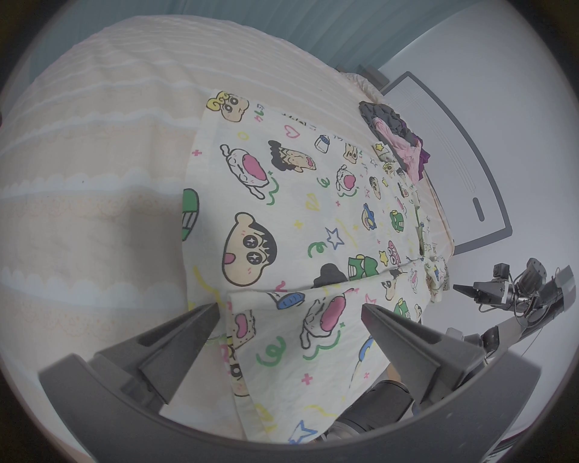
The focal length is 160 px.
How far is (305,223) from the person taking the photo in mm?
144

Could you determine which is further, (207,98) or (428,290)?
(428,290)

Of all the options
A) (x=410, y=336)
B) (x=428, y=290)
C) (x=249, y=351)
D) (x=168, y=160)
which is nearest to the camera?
(x=410, y=336)

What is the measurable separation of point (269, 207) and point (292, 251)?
41mm

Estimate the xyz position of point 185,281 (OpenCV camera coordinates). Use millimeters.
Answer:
(-62, 30, 81)

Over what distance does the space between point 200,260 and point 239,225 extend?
0.036m

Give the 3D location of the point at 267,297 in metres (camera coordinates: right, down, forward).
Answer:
(-0.014, 0.043, 0.097)

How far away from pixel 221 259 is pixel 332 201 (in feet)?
0.445

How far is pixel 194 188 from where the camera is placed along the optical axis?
10.1 centimetres

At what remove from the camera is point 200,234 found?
0.304 feet

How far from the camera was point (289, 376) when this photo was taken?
76 mm

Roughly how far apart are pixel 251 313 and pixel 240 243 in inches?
1.82

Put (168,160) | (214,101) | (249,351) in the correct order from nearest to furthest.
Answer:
(249,351) < (168,160) < (214,101)

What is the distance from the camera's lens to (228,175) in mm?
119

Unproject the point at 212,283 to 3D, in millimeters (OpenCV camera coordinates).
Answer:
(-45, 31, 85)

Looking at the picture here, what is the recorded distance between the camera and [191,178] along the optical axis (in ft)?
0.336

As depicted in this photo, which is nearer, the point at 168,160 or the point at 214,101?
the point at 168,160

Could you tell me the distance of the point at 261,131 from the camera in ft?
0.509

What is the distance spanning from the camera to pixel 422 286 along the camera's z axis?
0.238 metres

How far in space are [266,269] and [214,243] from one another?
0.039 metres

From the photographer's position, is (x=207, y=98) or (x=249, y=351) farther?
(x=207, y=98)

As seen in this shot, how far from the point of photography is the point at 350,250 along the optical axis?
164 millimetres

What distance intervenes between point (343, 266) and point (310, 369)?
0.308 ft
